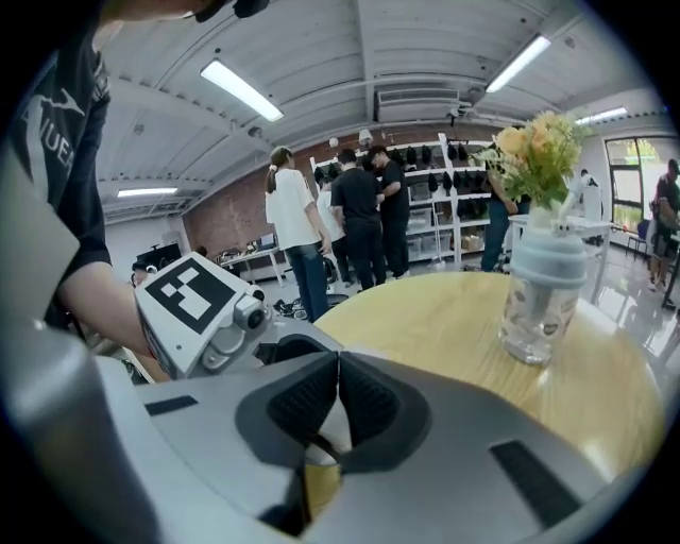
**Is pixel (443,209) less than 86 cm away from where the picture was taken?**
No.

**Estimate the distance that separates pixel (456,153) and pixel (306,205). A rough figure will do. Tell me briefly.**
Around 240 cm, point to point.

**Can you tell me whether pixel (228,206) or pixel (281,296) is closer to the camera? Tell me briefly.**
Pixel (281,296) is closer.

